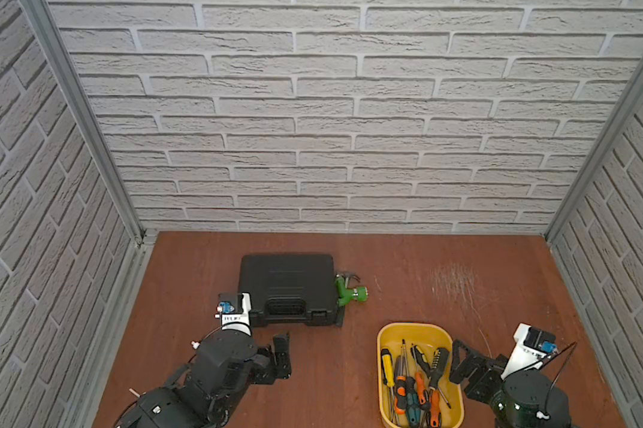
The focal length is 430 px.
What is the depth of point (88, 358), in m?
1.03
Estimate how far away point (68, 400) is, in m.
0.96
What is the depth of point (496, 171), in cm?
111.3
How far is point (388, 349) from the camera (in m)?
0.98
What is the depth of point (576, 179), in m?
1.11
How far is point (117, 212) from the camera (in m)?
1.17
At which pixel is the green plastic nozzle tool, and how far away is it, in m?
(346, 295), 1.066 m
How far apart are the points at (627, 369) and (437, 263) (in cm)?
48.5
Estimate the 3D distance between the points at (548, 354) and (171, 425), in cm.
50.9
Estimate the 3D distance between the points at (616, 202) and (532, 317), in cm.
32.6
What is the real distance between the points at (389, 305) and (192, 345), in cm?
65.2
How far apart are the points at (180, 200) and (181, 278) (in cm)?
22.0
